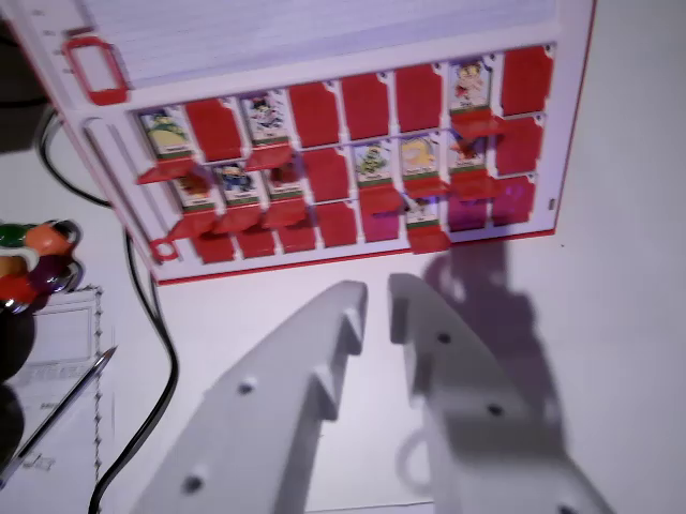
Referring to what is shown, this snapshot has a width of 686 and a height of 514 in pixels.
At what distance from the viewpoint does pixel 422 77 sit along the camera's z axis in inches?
8.47

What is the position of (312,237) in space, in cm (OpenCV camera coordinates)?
(-2.4, -0.4, 27.4)

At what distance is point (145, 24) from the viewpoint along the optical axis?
0.197 meters

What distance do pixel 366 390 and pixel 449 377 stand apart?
20.7 centimetres

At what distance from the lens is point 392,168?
249 millimetres

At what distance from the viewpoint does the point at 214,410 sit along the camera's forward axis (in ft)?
0.243

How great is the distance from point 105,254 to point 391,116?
0.256 m

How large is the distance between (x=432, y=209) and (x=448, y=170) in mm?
30

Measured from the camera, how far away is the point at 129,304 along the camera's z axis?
11.75 inches

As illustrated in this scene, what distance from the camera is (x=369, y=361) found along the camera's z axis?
0.908 feet

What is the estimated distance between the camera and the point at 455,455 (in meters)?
0.064

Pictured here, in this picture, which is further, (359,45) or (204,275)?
(204,275)

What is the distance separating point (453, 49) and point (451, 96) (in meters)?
0.025

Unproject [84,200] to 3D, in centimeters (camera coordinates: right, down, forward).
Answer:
(-22.3, -3.7, 32.0)

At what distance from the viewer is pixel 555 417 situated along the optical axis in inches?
10.23

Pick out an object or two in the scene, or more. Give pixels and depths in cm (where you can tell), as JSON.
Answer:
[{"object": "pen", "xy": [64, 402], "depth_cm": 28.6}, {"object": "printed sheet", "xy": [64, 343], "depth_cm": 29.5}, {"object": "red flap board", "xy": [353, 43], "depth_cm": 20.5}, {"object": "black cable", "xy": [173, 368]}]

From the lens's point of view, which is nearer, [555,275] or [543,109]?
[543,109]
